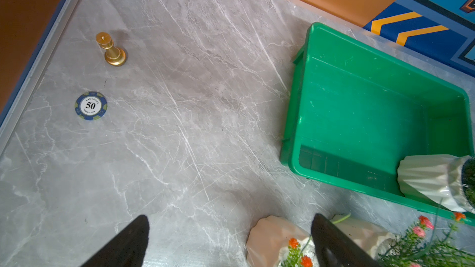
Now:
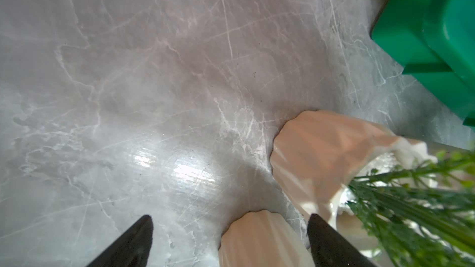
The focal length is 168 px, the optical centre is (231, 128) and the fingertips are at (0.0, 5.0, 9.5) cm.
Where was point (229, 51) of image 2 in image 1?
[207, 198]
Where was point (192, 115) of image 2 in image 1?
[190, 242]
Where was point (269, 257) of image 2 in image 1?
out of view
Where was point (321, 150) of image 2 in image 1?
[264, 251]
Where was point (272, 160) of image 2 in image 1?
[248, 261]
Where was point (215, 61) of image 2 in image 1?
[200, 206]
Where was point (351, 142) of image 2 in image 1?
[275, 244]
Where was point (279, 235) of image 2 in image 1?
out of view
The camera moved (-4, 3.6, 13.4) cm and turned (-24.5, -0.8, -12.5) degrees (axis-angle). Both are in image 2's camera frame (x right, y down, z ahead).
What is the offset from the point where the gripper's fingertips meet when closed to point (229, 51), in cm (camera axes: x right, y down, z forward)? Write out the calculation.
Match in image 1: (207, 198)
Lens distortion: small, but non-square pixels can throw off triangulation
Depth ≈ 14.3 cm
Right of the camera ≈ -0.2 cm
Down from the camera ≈ -6.2 cm
From the fingertips = (right, down, depth) - fingertips = (-0.2, -6.2, 14.3) - (0.0, 5.0, 9.5) = (-0.2, -11.2, 4.8) cm
Between the fingers? no
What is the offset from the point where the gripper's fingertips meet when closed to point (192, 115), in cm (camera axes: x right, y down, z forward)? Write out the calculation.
Match in image 1: (190, 242)
Lens distortion: small, but non-square pixels can throw off triangulation
Depth ≈ 15.0 cm
Right of the camera = (x - centre x) · depth / focal length = (192 - 231) · 15.0 / 168 = -3.5 cm
Down from the camera = (y - centre y) · depth / focal length = (115 - 128) · 15.0 / 168 = -1.2 cm
From the fingertips = (right, down, depth) - fingertips = (-3.5, -1.2, 15.0) - (0.0, 5.0, 9.5) = (-3.5, -6.2, 5.5) cm
Between the fingers? no
